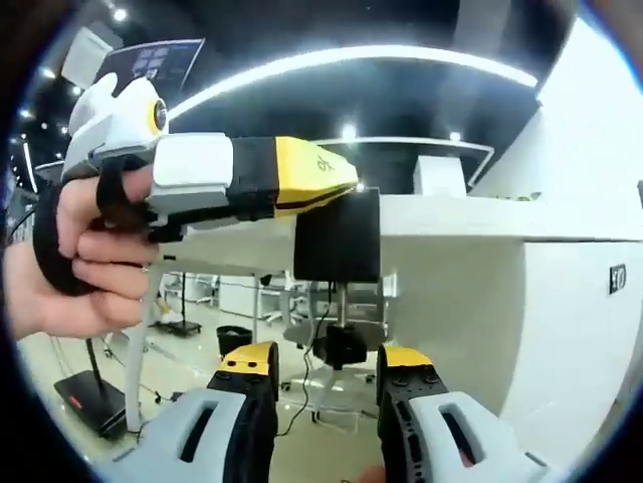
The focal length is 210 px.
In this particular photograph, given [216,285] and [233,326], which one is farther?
[216,285]

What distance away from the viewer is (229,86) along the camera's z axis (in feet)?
5.52

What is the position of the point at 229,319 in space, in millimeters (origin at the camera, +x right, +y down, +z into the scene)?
(-1388, 1044, 2523)

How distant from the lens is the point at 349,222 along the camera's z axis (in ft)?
0.38

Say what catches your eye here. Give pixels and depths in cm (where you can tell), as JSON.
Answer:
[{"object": "white tabletop", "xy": [471, 217], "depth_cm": 10.5}, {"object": "black knob", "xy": [343, 345]}, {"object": "black clamp", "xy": [337, 236], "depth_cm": 11.5}, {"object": "thin threaded screw", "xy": [341, 304]}]

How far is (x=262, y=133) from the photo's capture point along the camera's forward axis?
3.11 metres

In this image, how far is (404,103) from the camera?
2288 millimetres

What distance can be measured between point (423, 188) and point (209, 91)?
3.22 metres

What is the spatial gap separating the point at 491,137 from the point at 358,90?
2.26m

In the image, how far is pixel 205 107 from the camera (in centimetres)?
232.6

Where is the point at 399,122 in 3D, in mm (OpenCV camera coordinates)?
(1006, -1785, 2668)

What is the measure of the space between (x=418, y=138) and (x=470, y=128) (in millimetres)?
903

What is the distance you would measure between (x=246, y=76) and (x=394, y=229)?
248.0 cm

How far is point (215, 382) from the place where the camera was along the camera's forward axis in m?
0.06

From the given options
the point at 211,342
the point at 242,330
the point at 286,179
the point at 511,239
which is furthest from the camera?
the point at 211,342

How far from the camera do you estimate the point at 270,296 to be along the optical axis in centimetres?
315.4

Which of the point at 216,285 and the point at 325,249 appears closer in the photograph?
the point at 325,249

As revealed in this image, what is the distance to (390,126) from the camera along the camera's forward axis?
2793 millimetres
